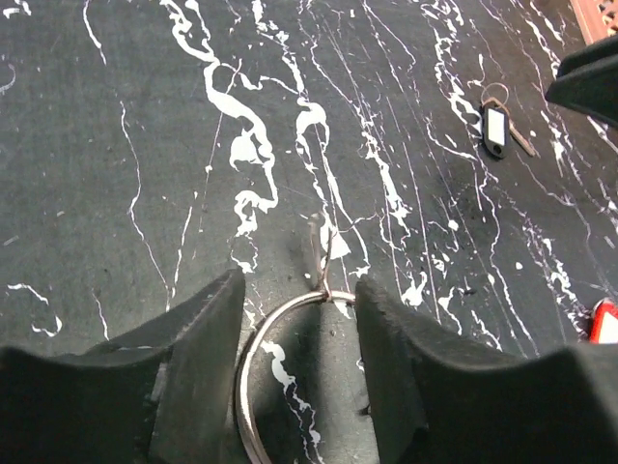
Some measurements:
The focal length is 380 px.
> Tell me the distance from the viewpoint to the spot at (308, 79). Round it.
It's roughly 22 cm from the lens.
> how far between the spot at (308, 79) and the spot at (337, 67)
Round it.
Close to 3 cm.
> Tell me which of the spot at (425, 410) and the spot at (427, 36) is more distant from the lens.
The spot at (427, 36) is farther.
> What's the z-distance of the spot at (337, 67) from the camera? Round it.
The depth is 23 cm.
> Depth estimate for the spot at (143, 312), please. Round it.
I'd say 14 cm.
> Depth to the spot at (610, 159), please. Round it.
Somewhere near 31 cm.
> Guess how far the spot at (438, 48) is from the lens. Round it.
The depth is 29 cm.
